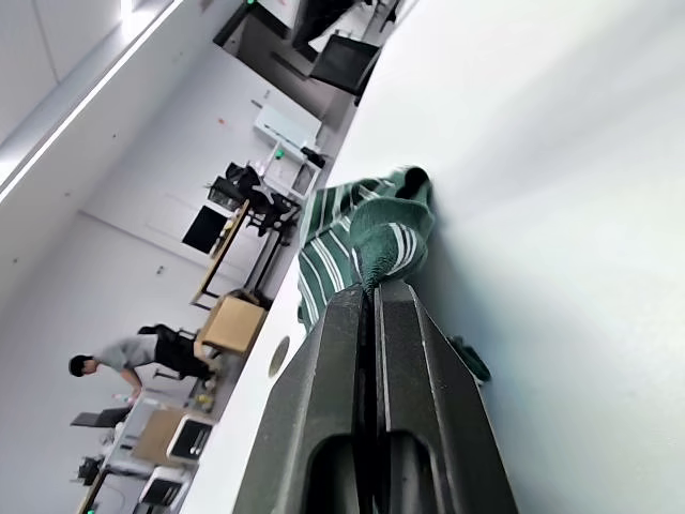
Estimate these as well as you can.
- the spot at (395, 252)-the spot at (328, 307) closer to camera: the spot at (328, 307)
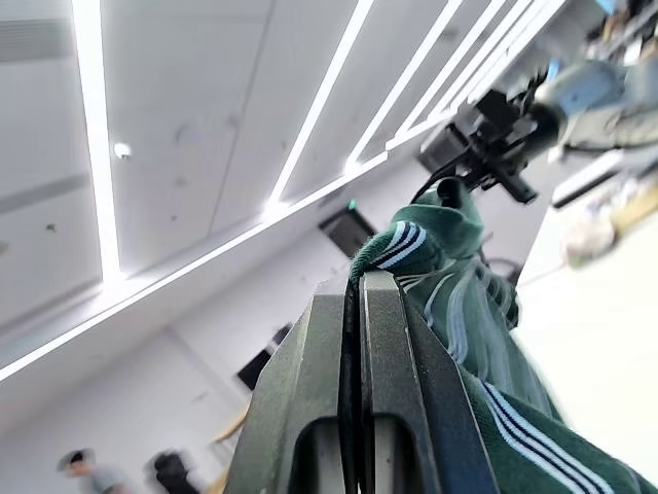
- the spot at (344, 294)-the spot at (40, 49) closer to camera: the spot at (344, 294)
